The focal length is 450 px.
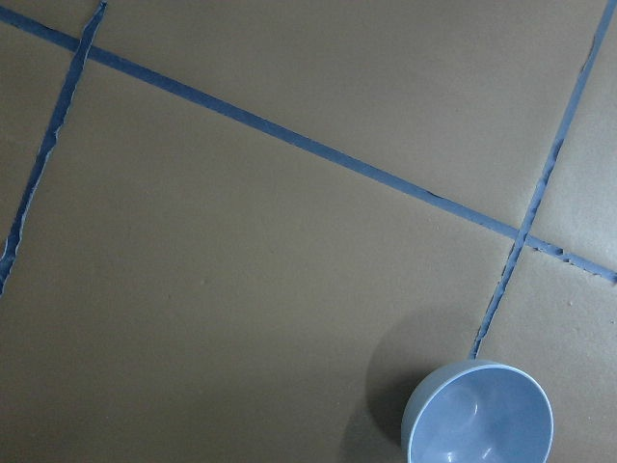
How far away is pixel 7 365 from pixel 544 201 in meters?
0.479

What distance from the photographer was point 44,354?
1.137 ft

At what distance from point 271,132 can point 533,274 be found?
0.282 m

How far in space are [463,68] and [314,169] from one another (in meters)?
0.160

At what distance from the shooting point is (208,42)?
347 millimetres

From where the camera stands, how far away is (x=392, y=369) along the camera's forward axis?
410mm

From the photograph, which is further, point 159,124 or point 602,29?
point 602,29

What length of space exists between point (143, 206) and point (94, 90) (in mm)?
93

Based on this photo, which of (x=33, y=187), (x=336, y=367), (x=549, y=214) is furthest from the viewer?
(x=549, y=214)

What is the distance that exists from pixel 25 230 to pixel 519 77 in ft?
1.413

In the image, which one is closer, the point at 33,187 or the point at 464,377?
the point at 33,187

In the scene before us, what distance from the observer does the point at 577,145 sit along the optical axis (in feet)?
1.395

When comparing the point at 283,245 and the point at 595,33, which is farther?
the point at 595,33

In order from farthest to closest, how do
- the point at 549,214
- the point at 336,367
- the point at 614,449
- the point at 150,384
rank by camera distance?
the point at 614,449
the point at 549,214
the point at 336,367
the point at 150,384

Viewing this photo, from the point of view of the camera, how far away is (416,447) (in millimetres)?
404

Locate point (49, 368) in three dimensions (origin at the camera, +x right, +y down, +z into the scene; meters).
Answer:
(-0.202, 0.105, 0.348)

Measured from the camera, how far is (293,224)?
37.6 centimetres

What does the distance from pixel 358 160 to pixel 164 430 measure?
10.95 inches

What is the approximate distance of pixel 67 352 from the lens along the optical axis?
1.148 ft

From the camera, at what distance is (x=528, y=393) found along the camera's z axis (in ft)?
1.262

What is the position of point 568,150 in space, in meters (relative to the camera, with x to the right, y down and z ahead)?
(0.245, -0.079, 0.424)

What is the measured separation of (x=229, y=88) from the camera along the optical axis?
354 millimetres

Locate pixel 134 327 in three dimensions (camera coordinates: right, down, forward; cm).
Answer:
(-13.9, 7.5, 35.9)
